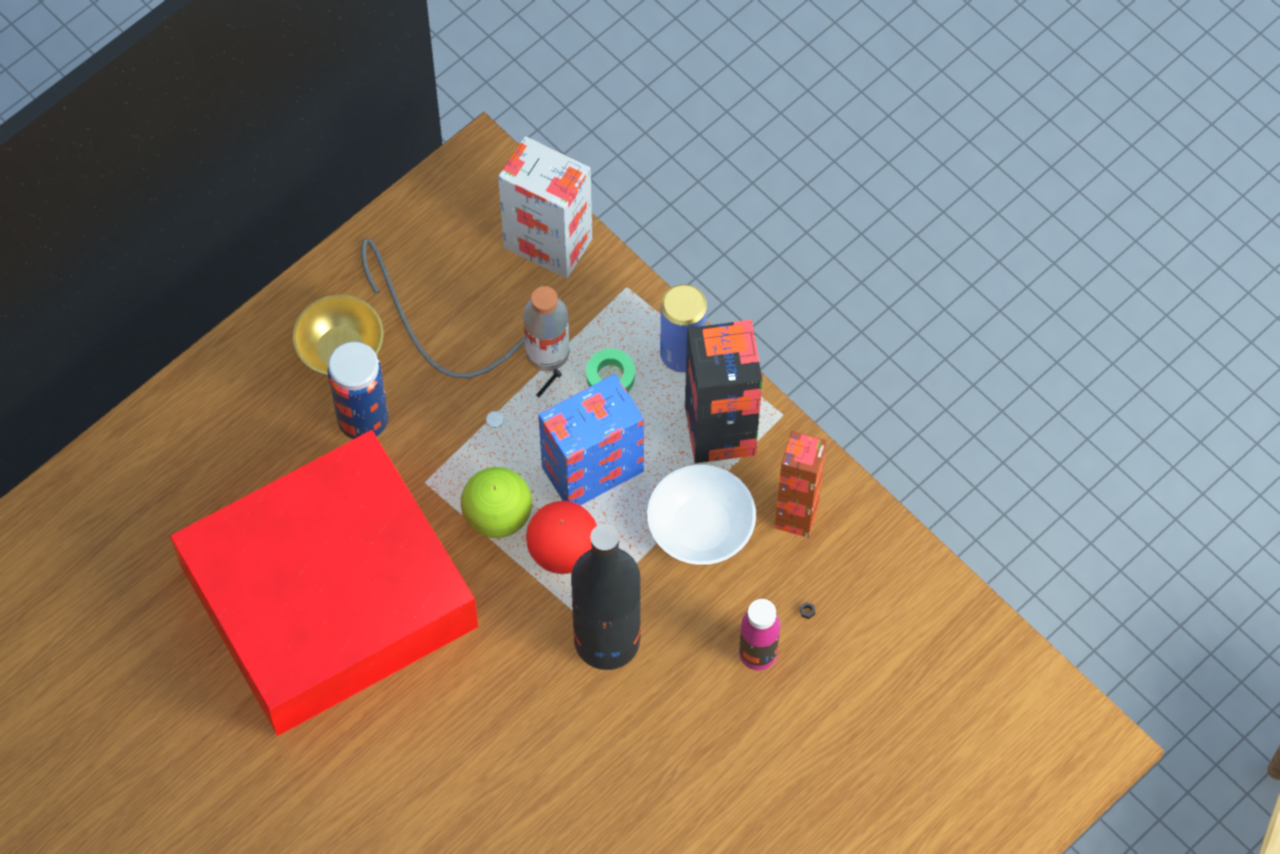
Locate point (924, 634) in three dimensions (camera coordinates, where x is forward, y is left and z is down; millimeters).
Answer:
(3643, -325, 237)

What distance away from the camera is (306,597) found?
3564 mm

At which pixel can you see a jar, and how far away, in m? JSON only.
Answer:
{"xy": [357, 390], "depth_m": 3.621}

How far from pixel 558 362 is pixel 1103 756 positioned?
0.785m

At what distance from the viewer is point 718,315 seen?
4.622 m

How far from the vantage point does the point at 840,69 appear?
15.735ft

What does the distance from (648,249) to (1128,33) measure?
81.6 cm

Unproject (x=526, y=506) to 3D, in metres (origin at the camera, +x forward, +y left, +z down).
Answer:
(3.648, 0.130, 0.091)

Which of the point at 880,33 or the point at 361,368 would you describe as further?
the point at 880,33

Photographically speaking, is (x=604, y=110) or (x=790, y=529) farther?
(x=604, y=110)

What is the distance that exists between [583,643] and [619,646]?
4.2 cm

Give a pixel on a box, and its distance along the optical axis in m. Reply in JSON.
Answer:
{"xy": [722, 391], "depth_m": 3.560}

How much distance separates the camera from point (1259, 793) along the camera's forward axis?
431.9 cm

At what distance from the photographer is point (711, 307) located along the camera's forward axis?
4.627m

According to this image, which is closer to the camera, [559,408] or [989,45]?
[559,408]

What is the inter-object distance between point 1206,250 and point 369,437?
155.4 centimetres

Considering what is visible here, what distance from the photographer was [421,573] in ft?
11.735

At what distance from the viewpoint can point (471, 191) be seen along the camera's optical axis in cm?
388.4

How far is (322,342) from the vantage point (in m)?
3.793
